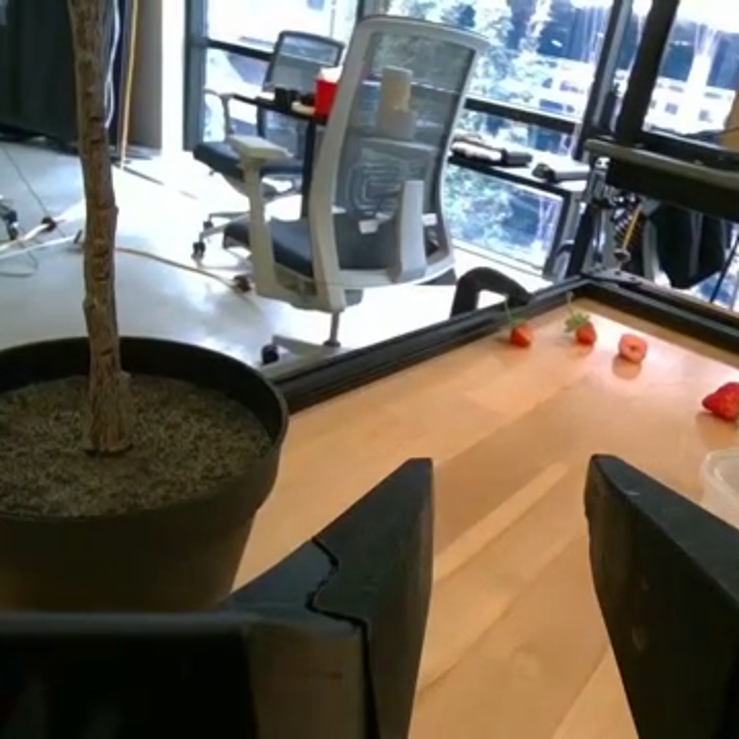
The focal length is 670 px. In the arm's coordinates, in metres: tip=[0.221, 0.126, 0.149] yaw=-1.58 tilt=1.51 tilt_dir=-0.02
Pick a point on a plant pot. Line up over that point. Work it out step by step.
Plant pot: pixel (144, 561)
Spot straight below the gripper: below the picture
Error right in the picture ≈ -0.088 m
Error up in the picture ≈ 0.073 m
Picture right, in the arm's axes = (cos(yaw), sin(yaw)) = (cos(-1.58), sin(-1.58)) = (-0.009, -1.000)
Picture up, in the arm's axes = (-sin(yaw), cos(yaw)) = (1.000, -0.009)
Move = error right × picture right + error up × picture up = -0.088 × (-0.009, -1.000) + 0.073 × (1.000, -0.009) = (0.074, 0.087) m
Target = tip + move = (0.221, 0.126) + (0.074, 0.087) = (0.295, 0.213) m
Length of the move = √(0.074² + 0.087²) = 0.114 m
Lined up before the move (within 0.02 m)? 0.114 ≥ 0.02, so no
